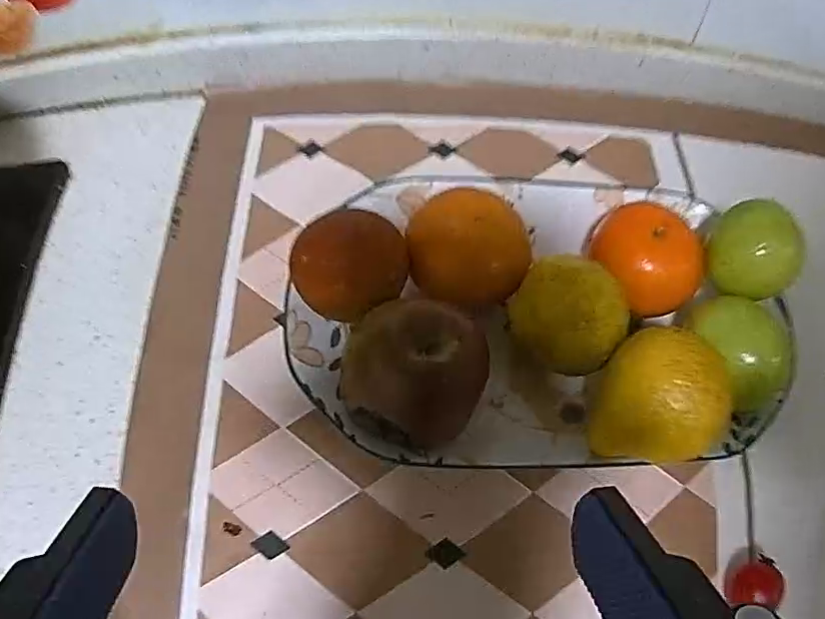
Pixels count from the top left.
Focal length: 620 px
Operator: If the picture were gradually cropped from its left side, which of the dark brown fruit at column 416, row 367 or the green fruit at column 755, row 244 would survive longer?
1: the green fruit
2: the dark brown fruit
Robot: 1
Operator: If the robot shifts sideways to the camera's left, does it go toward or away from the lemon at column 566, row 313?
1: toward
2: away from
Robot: 2
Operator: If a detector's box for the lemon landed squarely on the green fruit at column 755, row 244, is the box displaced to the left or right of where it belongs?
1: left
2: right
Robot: 2
